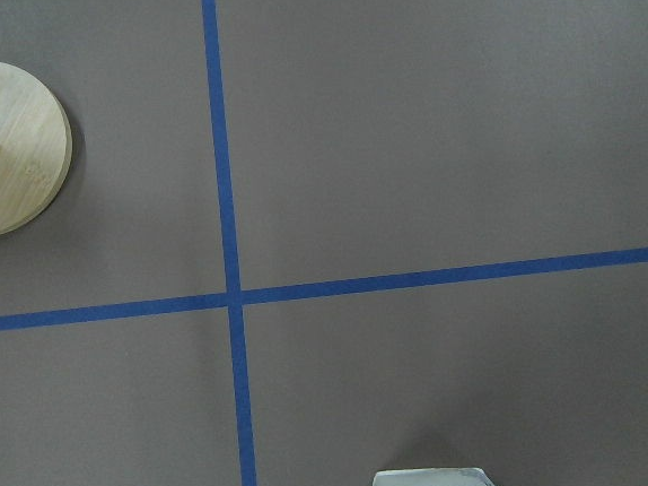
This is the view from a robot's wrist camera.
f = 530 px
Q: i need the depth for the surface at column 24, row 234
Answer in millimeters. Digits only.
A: 375
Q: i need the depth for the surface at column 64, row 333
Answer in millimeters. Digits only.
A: 367
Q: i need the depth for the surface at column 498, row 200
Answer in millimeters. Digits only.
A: 383
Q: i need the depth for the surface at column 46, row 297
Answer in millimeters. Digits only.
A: 370
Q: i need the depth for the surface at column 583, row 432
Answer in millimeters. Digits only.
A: 362
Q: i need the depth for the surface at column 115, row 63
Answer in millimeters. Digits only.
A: 393
